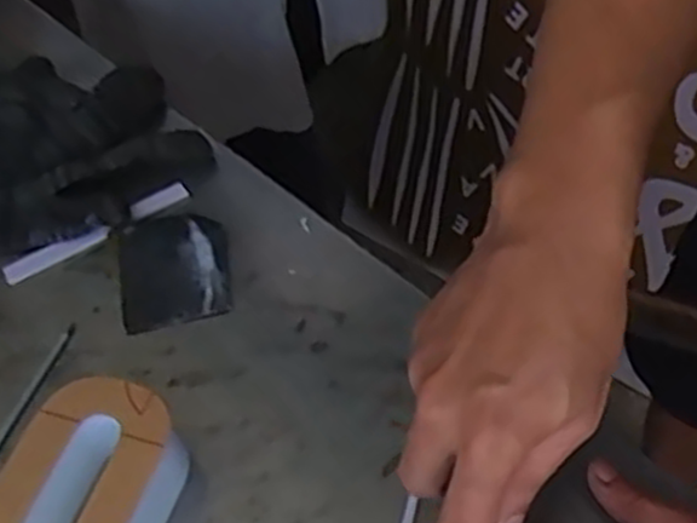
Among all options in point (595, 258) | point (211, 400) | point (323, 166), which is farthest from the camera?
point (323, 166)

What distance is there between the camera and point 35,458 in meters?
0.42

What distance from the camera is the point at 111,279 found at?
1.728 feet

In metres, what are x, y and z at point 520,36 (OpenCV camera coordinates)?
(0.222, -0.284, 1.163)

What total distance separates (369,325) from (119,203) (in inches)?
6.53

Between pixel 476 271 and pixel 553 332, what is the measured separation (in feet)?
0.13

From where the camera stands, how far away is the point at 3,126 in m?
0.58

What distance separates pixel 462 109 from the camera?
1.26 meters

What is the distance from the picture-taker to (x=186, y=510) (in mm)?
443

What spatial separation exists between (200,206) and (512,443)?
293 millimetres

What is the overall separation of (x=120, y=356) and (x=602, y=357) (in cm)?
27.3

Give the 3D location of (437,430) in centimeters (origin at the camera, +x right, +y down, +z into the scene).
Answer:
(3.4, 6.5, 33.9)

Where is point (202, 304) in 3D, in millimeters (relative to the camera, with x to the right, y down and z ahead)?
(-78, 25, 509)

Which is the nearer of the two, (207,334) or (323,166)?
(207,334)

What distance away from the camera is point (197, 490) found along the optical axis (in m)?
0.45

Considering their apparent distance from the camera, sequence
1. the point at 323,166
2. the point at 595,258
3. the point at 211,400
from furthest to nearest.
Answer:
the point at 323,166 → the point at 211,400 → the point at 595,258

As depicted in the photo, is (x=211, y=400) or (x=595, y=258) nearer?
(x=595, y=258)

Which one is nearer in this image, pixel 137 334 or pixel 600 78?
pixel 600 78

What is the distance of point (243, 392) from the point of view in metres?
0.48

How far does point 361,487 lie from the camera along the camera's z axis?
43.9 centimetres

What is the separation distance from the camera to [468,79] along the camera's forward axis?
1.24 metres

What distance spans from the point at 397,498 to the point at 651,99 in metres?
0.22

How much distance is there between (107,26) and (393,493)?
49.0 cm
